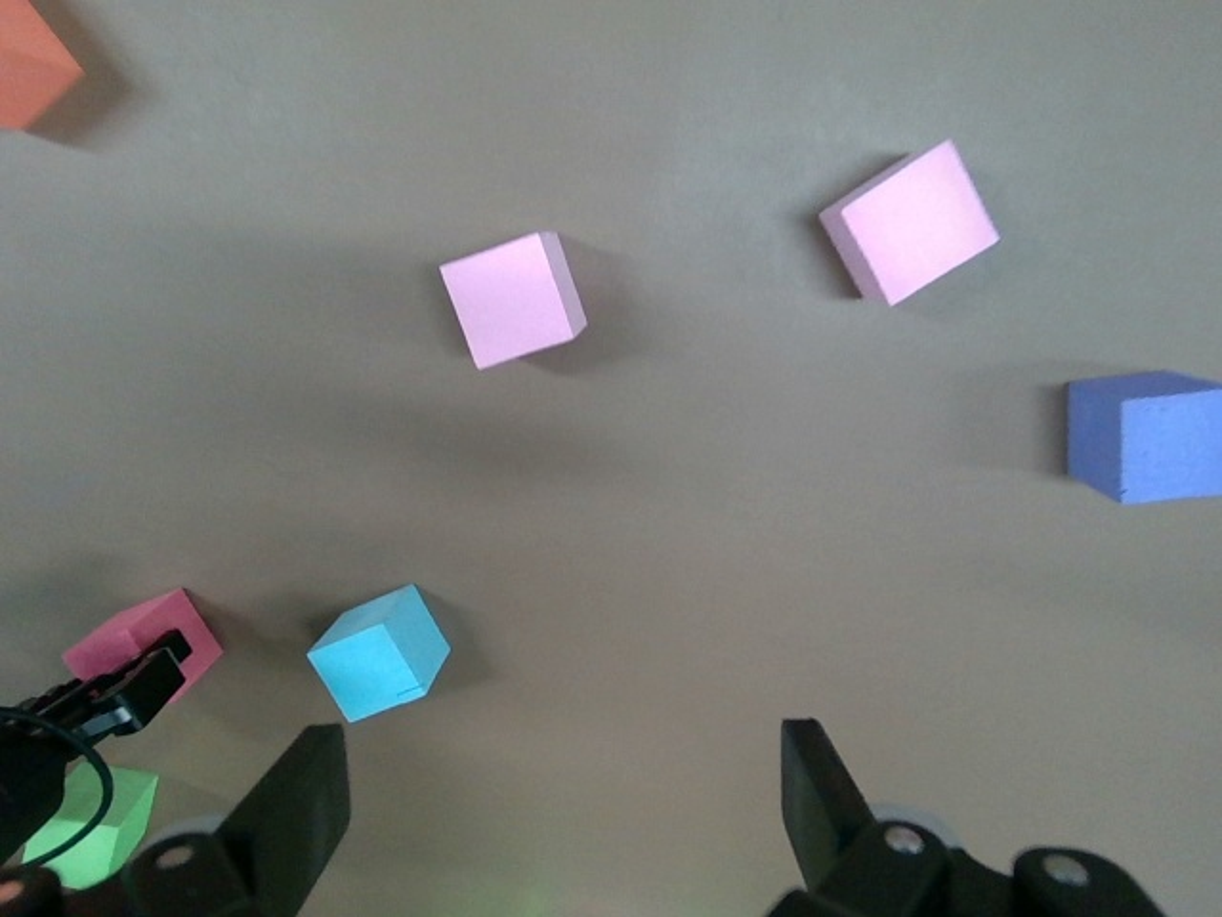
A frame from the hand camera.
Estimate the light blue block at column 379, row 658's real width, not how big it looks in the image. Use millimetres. around 80 mm
